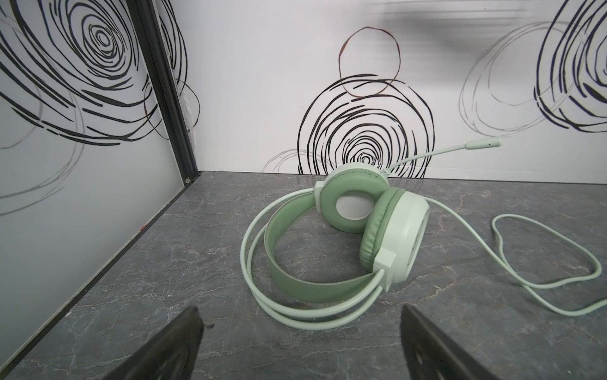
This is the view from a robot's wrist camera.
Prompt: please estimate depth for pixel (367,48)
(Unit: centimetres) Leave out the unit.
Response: 41.3

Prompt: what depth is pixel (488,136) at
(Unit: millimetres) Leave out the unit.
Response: 464

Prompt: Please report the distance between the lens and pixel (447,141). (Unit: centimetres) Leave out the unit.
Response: 47.8

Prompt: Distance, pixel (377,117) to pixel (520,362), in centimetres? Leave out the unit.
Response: 41.0

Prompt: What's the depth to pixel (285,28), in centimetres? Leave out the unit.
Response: 40.5

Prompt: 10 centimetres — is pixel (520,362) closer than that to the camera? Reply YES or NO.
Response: NO

